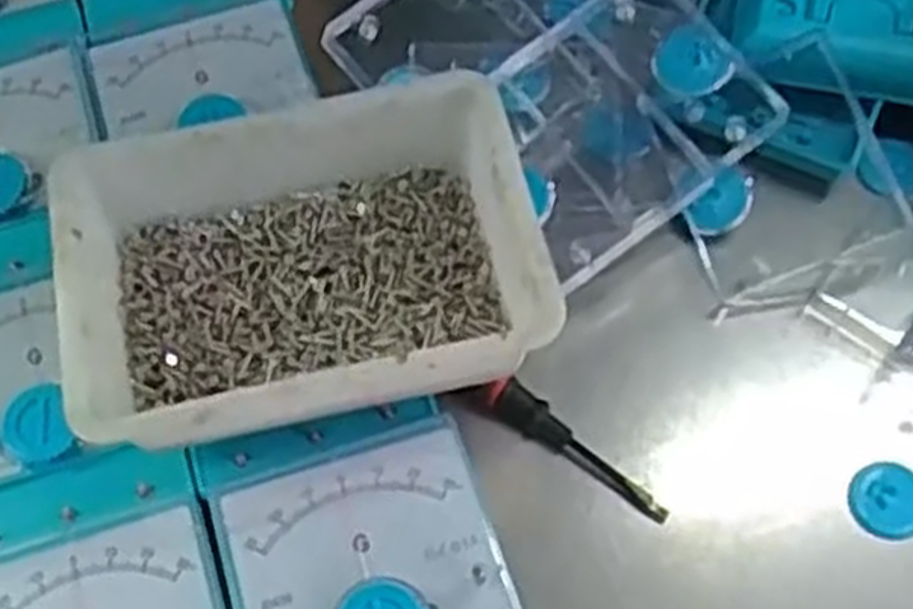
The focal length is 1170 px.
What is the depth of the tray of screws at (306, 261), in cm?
45.1
